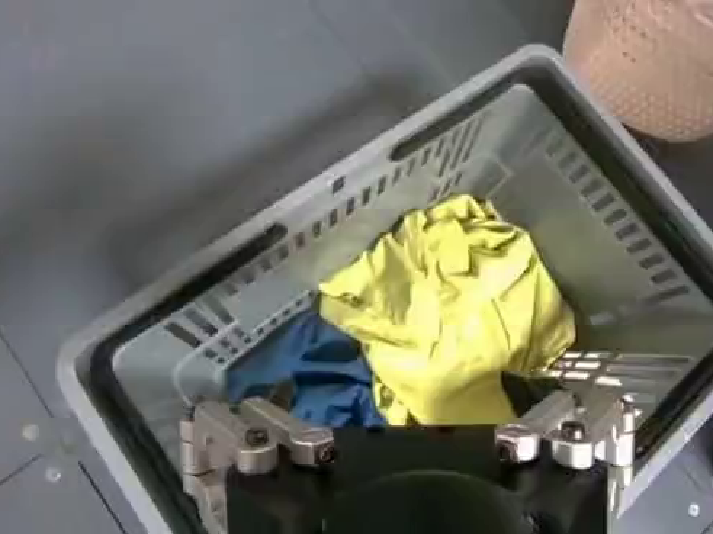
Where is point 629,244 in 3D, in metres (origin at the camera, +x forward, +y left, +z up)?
(0.400, -0.235, 0.019)

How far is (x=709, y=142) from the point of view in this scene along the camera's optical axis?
0.66 metres

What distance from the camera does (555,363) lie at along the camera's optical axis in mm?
491

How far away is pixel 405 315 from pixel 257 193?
257 millimetres

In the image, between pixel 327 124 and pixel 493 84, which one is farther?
pixel 327 124

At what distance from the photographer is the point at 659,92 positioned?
0.56m

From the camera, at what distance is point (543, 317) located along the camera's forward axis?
0.47m

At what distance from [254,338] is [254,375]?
3.6cm

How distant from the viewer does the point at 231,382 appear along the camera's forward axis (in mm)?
480

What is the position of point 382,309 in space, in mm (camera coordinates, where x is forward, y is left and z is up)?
(469, -26, -42)

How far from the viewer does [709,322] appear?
1.191ft

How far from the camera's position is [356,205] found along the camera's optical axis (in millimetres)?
388

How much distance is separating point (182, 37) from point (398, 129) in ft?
1.43

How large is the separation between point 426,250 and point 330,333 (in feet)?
0.41

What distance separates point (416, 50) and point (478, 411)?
0.49 metres

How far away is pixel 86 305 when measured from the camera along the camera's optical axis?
0.54 m

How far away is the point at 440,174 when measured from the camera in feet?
1.54

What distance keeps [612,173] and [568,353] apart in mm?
208

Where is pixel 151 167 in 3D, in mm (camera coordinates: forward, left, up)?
(588, 244, 119)

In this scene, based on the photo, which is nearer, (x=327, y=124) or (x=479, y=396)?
(x=479, y=396)

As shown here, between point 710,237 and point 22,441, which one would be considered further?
point 22,441
